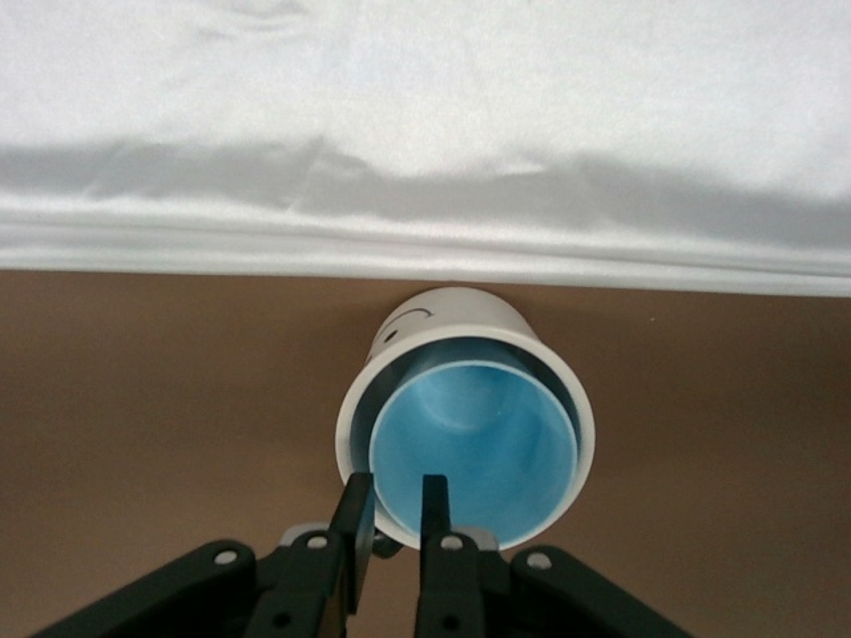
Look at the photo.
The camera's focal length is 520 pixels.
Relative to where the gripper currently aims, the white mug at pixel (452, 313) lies 19 mm to the right and 63 mm up.
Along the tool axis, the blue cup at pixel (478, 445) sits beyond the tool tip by 83 mm.
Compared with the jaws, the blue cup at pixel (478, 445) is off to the right.
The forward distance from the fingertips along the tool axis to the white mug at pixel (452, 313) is 43 mm.
